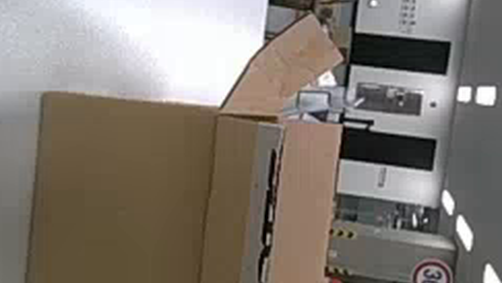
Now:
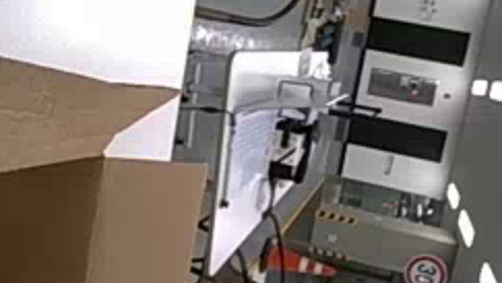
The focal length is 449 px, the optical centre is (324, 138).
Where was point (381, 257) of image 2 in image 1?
[382, 268]
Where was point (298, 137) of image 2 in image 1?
hidden
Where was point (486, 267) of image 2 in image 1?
[489, 268]
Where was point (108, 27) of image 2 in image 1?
[220, 29]
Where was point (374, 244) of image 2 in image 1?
[375, 256]
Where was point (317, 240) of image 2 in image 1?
hidden
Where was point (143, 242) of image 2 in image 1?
[302, 186]
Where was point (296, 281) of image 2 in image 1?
out of view
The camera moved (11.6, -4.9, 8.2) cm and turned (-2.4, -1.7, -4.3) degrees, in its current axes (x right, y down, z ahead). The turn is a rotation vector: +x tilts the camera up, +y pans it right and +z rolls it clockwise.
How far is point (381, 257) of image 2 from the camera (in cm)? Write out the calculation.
Match in image 1: (382, 268)
Lens distortion: small
With the camera's turn undone = (382, 268) rotated by (2.4, 1.7, 4.3) degrees = (386, 253)
Disparity in x = 386 - 381 = 5 px, too small to triangulate
Depth ≈ 825.7 cm
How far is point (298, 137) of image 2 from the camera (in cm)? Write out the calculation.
Match in image 1: hidden, so can't triangulate
Depth ≈ 146.3 cm
